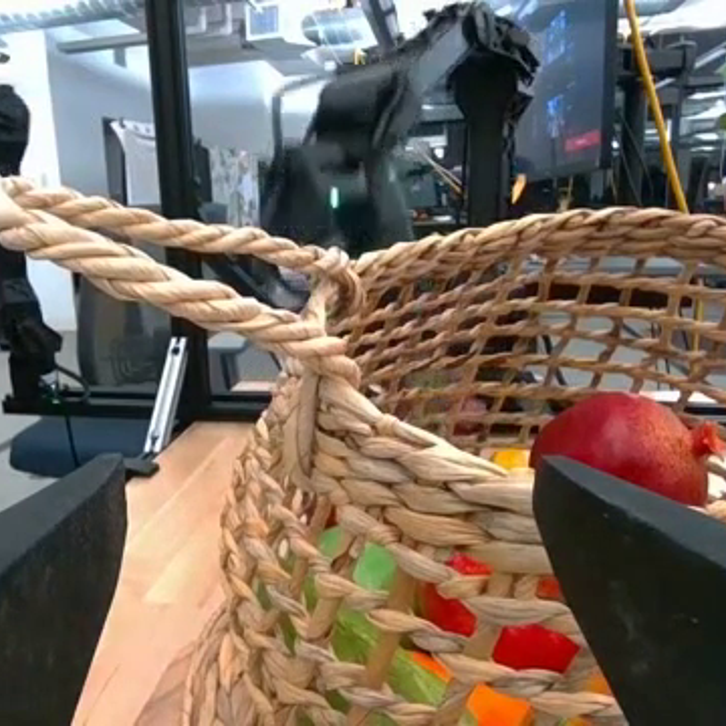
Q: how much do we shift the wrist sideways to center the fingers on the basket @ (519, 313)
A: right by 13.7 cm
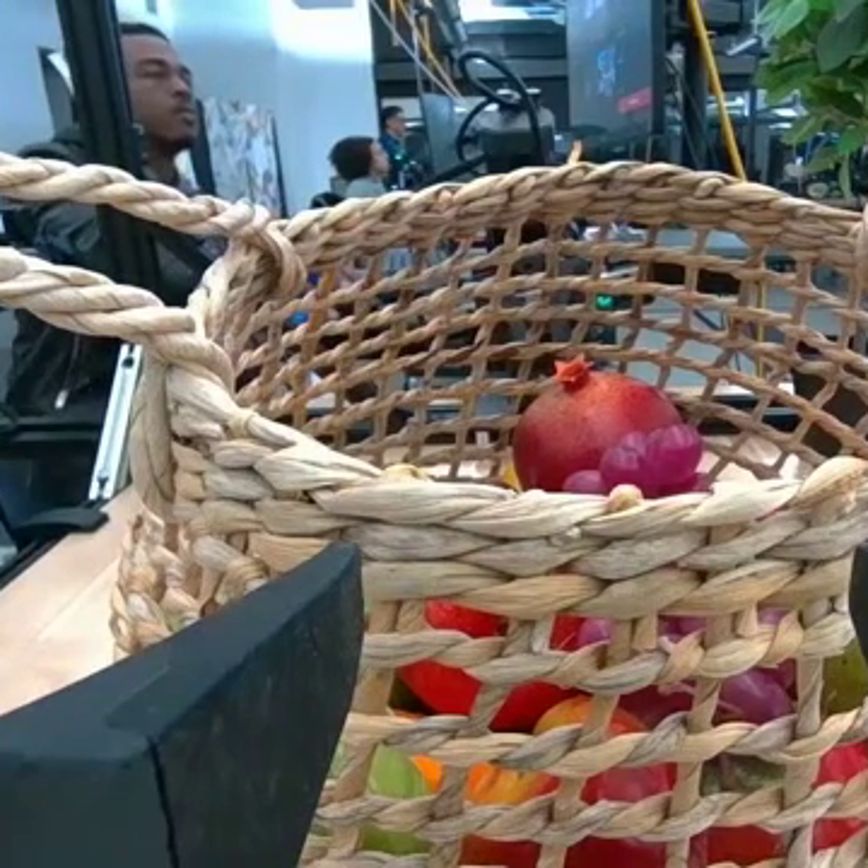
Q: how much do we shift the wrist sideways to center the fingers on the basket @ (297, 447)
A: left by 5.6 cm
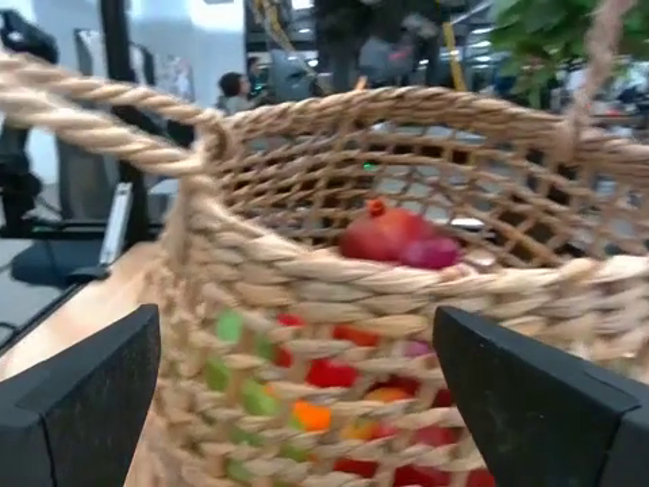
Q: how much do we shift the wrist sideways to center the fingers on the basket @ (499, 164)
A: right by 17.7 cm
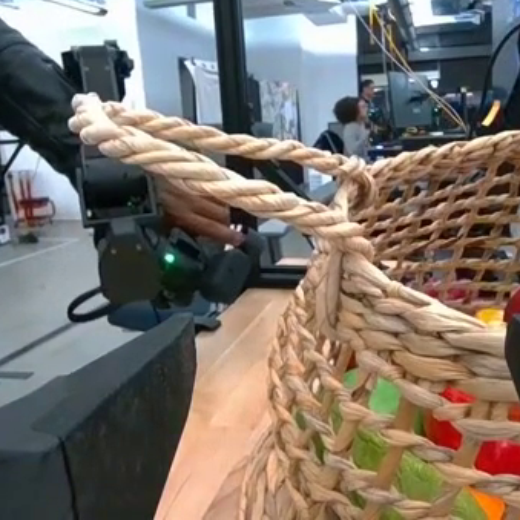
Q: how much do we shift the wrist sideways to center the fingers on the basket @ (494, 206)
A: right by 13.2 cm
